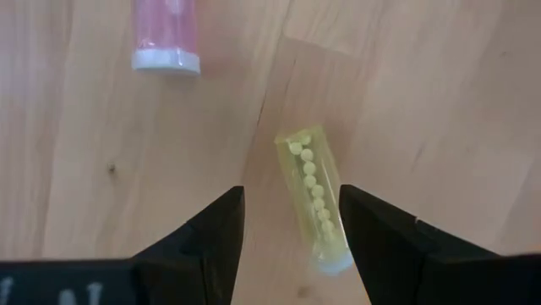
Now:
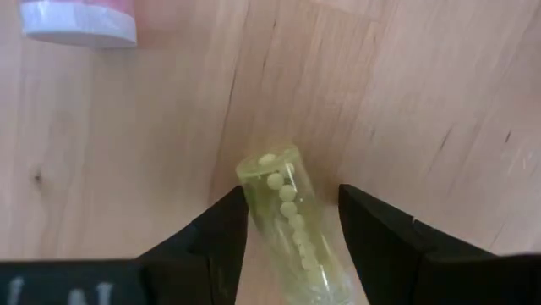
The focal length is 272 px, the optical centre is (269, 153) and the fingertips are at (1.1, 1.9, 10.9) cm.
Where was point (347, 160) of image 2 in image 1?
[348, 161]
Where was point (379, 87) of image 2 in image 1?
[370, 107]
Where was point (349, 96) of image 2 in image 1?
[348, 114]
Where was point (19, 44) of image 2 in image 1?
[113, 73]
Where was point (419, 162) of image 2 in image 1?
[402, 164]
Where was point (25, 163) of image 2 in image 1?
[103, 158]
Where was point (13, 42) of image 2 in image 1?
[111, 71]
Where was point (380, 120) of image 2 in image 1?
[372, 132]
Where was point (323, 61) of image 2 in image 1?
[329, 88]
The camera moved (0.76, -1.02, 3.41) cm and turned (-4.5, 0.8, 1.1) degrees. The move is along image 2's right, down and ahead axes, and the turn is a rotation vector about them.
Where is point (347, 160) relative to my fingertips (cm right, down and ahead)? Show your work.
Match in image 1: (348, 161)
Lens distortion: small
Without the rotation = (348, 161) rotated by (4.5, -0.8, -1.1) degrees = (344, 138)
Parallax in y = 138 - 160 = -22 px
Pixels from centre = 138 - 153 = -15 px
Depth = (focal length * move down - pixels from centre * move ahead) / parallax = (272 * (-1.02) - (-15) * 3.41) / (-22) = (-277.44 - (-51.15)) / (-22) = -226.29 / (-22) = 10.3 cm
Right of the camera = (x - centre x) * depth / focal length = (347 - 269) * 10.3 / 272 = 3.0 cm
Down from the camera = (y - centre y) * depth / focal length = (160 - 153) * 10.3 / 272 = 0.3 cm
Offset = (right, down, depth) - fingertips = (3.0, 0.3, 10.3) - (1.1, 1.9, 10.9) = (1.9, -1.6, -0.6) cm
Between the fingers? maybe
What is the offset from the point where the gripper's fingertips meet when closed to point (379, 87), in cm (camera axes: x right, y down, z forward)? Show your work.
Match in image 1: (370, 107)
Lens distortion: small
Without the rotation = (370, 107) rotated by (4.5, -0.8, -1.1) degrees = (366, 83)
Parallax in x = 366 - 379 = -13 px
Pixels from centre = 366 - 269 = 97 px
Depth = (focal length * move right - pixels from centre * move ahead) / parallax = (272 * 0.76 - 97 * 3.41) / (-13) = (206.72 - 330.77) / (-13) = -124.05 / (-13) = 9.5 cm
Right of the camera = (x - centre x) * depth / focal length = (379 - 269) * 9.5 / 272 = 3.8 cm
Down from the camera = (y - centre y) * depth / focal length = (87 - 153) * 9.5 / 272 = -2.3 cm
Offset = (right, down, depth) - fingertips = (3.8, -2.3, 9.5) - (1.1, 1.9, 10.9) = (2.7, -4.2, -1.4) cm
Between the fingers? no
